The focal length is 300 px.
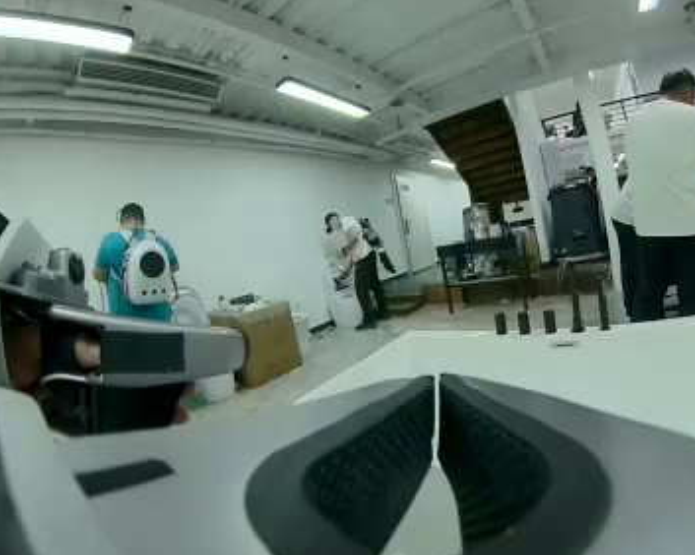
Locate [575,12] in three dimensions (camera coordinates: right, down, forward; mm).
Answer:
(2007, -2521, 1558)

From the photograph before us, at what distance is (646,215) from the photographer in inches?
36.89

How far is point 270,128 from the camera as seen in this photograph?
11.304ft

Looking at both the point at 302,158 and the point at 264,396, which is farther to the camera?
the point at 302,158

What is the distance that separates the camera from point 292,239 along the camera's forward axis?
4.164 metres

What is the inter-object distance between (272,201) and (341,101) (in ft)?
5.450

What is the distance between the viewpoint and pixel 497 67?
2721 millimetres

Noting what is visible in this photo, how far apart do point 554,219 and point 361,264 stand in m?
2.657

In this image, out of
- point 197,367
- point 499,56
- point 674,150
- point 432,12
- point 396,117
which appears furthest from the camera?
point 396,117

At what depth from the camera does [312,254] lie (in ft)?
14.367

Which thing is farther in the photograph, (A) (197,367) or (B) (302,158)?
(B) (302,158)

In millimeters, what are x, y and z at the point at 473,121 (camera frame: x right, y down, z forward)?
(1863, -2433, 3886)

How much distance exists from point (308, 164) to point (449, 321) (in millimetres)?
3021

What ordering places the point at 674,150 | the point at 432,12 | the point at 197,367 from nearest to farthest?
the point at 197,367, the point at 674,150, the point at 432,12

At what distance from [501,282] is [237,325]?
3.046 metres

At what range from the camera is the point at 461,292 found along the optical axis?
12.805ft

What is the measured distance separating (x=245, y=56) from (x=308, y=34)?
2.125 feet

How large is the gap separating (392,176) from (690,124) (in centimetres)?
513.8

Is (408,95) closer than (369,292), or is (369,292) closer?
(408,95)

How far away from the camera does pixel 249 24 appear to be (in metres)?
1.823

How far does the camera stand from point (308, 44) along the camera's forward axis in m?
2.220

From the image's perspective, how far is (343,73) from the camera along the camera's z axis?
8.487ft

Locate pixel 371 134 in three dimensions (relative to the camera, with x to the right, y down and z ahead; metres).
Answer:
(0.323, -2.467, 4.820)
